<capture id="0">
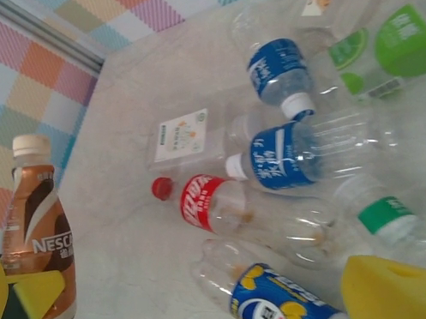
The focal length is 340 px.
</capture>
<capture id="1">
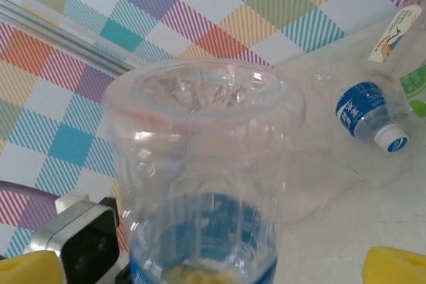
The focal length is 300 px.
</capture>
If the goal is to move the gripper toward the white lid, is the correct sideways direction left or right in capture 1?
right
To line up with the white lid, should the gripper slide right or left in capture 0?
right
